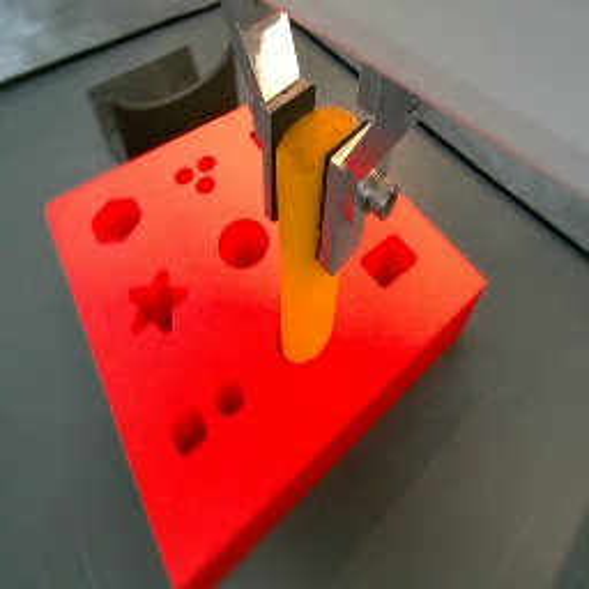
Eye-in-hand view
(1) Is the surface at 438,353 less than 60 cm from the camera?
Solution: Yes.
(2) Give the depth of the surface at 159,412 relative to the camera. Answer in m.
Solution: 0.195 m.
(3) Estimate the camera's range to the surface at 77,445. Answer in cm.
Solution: 23.6 cm.
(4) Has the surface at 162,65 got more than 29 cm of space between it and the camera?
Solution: Yes.
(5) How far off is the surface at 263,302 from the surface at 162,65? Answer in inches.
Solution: 11.2 in.
